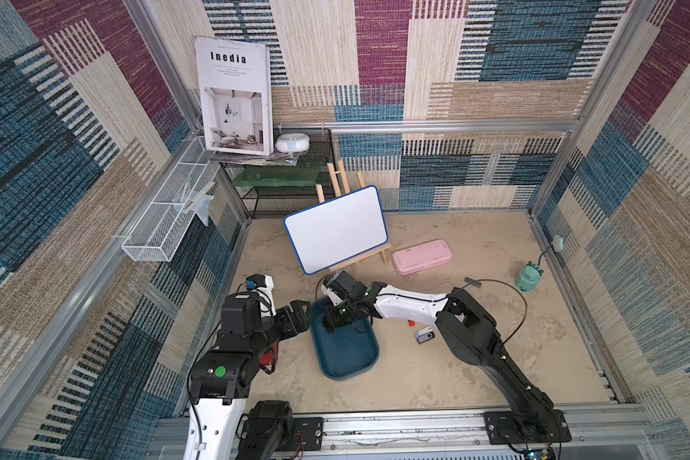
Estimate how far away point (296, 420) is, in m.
0.765
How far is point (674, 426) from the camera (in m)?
0.700
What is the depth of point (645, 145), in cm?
74.3
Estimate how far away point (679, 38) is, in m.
0.657
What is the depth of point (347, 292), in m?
0.760
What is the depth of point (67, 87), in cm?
55.8
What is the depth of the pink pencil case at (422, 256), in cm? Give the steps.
Edges: (394, 264), (450, 248)
True span ≈ 21.4 cm
Apparent span = √((450 − 394)² + (264 − 248)²) = 58 px
Focal length ≈ 300 px
Distance from the camera = focal length × true span ÷ apparent span = 300 × 21.4 ÷ 58 = 110.7 cm
